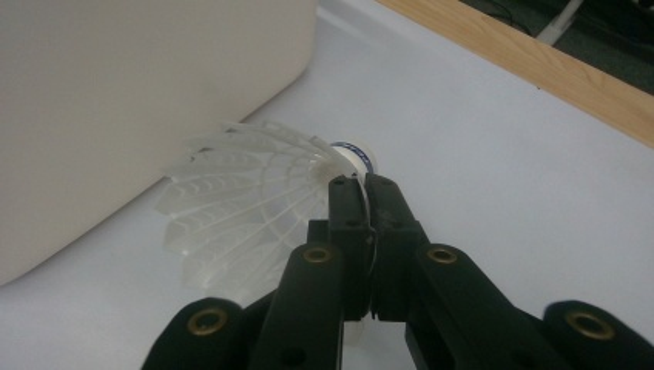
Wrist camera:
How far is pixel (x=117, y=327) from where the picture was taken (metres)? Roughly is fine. Looking through the camera, pixel (x=117, y=327) is about 0.16 m away.
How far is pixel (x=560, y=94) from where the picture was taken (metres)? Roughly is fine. Looking through the camera, pixel (x=560, y=94) is about 0.29 m away.
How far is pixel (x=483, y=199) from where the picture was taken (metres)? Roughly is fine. Looking through the camera, pixel (x=483, y=199) is about 0.21 m away.
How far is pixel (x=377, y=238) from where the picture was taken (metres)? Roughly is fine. Looking through the camera, pixel (x=377, y=238) is about 0.08 m away.
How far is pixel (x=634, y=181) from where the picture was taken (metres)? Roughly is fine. Looking through the camera, pixel (x=634, y=181) is about 0.23 m away.
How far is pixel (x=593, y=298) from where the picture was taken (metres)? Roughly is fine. Looking through the camera, pixel (x=593, y=298) is about 0.18 m away.
